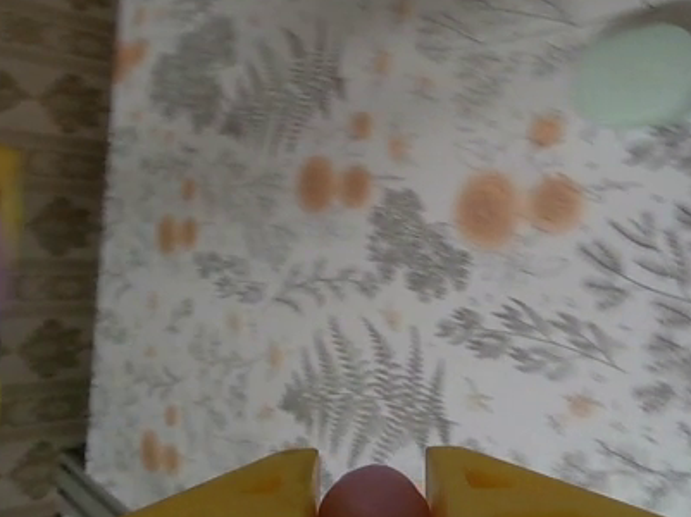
<question>Which is further into the scene, pixel <21, 140> or pixel <292, 197>?</question>
<answer>Pixel <21, 140>.</answer>
<question>What is the distance between the camera and pixel <509, 374>?</question>
<answer>Approx. 351 millimeters.</answer>
<question>Am I right that pixel <533, 479> is closer to the camera than pixel <605, 345>, or not? Reply YES or NO.</question>
<answer>YES.</answer>
<question>Depth estimate for pixel <493, 440>, please.</question>
<answer>Approx. 357 millimeters.</answer>
